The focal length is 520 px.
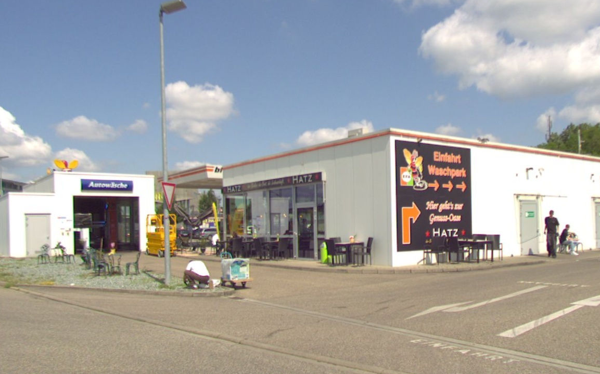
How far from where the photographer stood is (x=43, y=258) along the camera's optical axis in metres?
26.1

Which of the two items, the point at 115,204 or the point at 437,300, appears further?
the point at 115,204

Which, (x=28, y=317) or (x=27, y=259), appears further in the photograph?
(x=27, y=259)

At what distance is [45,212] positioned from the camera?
1116 inches

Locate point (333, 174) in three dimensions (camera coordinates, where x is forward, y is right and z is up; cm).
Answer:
(1914, 126, 44)

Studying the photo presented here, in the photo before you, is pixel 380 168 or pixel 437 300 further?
pixel 380 168

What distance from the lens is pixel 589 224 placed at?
24.0 metres

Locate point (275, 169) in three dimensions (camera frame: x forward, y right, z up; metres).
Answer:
(22.49, -1.02, 0.73)

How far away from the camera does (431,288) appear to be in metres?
12.0

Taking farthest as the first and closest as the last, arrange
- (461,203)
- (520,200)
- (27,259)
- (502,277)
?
1. (27,259)
2. (520,200)
3. (461,203)
4. (502,277)

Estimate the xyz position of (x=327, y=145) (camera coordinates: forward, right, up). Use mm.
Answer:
(19488, 1036, 1507)

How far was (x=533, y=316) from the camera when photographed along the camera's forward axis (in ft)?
26.8

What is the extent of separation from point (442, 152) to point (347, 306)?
9.54 meters

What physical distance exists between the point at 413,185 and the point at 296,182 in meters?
5.25

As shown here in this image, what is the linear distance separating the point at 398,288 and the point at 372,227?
4.89m

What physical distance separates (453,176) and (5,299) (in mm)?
14146

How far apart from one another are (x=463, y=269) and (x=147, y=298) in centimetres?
942

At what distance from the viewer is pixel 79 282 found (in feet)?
50.6

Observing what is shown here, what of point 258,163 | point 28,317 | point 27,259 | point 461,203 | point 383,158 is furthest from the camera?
point 27,259

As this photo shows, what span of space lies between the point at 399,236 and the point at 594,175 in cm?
1382

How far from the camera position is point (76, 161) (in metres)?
39.1

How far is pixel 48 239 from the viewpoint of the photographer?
1114 inches

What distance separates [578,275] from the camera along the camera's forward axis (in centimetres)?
1373
